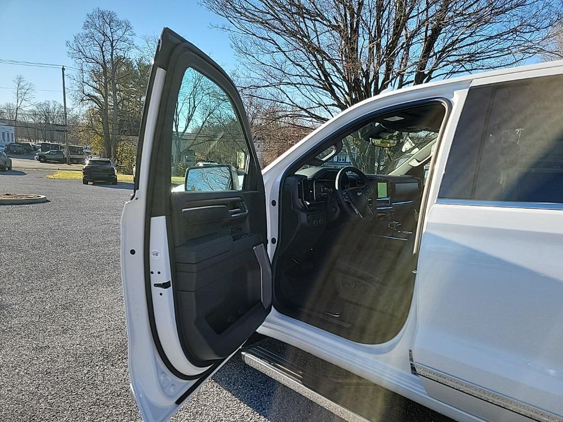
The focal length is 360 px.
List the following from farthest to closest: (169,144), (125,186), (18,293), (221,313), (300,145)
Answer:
(125,186)
(18,293)
(300,145)
(221,313)
(169,144)

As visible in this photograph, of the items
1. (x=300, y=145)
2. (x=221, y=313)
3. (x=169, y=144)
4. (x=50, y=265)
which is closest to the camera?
(x=169, y=144)

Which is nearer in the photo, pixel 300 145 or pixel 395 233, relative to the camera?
pixel 300 145

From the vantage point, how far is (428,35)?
9.31m

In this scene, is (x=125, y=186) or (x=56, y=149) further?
(x=56, y=149)

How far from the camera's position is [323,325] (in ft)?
6.82

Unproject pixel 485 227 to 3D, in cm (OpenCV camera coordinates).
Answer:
(78, 6, 135)

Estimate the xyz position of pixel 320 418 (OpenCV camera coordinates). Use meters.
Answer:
(0.23, 1.20, 2.04)

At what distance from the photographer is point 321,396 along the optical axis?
1.86 metres

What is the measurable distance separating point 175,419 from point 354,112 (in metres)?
2.01

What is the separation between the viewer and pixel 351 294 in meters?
2.44

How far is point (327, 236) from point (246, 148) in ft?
3.68

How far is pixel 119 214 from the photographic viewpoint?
30.3 feet

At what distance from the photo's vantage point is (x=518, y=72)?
4.73 ft

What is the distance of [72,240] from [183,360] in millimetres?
5294

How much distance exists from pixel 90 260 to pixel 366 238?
3.87m

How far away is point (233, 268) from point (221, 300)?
6.7 inches

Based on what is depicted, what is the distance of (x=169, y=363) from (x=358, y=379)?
1.07 metres

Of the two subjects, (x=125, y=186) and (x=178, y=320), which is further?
(x=125, y=186)

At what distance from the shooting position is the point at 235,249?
184 centimetres

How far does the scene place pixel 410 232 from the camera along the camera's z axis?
10.8ft

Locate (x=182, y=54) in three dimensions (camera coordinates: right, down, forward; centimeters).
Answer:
(-42, -66, 150)

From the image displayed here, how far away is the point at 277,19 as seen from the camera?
1048 centimetres
